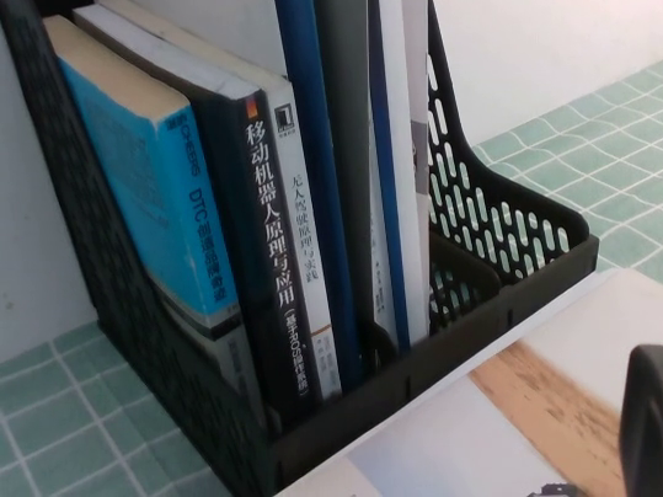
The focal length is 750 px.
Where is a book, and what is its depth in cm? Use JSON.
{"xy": [140, 124], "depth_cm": 31.4}
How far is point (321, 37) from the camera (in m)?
0.307
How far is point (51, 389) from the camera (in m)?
0.512
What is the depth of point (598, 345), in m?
0.456
